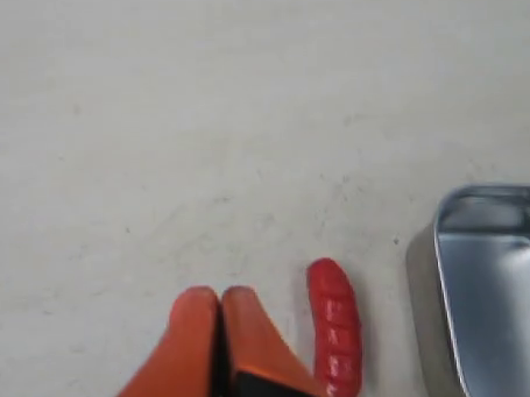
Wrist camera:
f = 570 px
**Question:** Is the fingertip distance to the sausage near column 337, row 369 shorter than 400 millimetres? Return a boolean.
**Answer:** True

